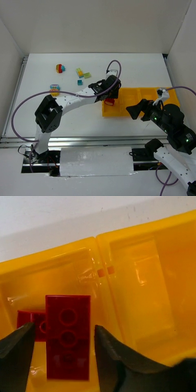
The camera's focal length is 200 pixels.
> What's the distance between the gripper's fingertips and the red lego located at <68, 348>, in metres?
0.019 m
